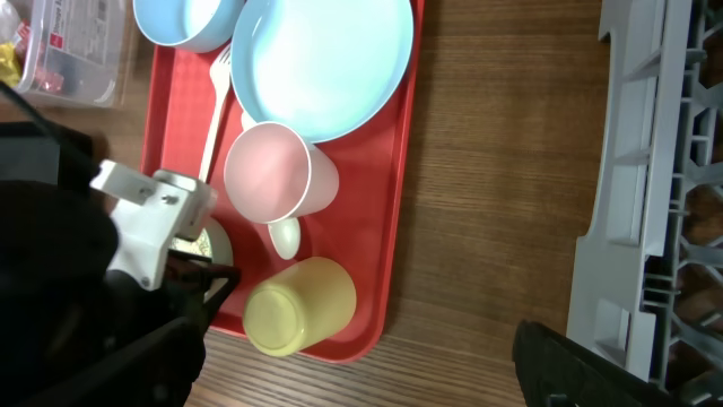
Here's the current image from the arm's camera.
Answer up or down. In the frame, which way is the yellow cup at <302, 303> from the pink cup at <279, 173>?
down
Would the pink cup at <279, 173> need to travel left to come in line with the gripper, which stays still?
No.
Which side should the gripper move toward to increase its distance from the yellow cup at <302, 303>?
right
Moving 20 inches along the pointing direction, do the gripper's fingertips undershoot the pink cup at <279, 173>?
No.
